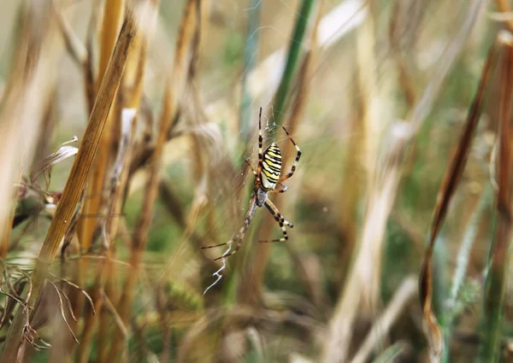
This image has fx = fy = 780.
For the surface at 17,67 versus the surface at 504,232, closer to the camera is the surface at 17,67.
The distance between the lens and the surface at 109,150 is 20 centimeters.
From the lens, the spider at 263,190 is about 21 centimeters away.
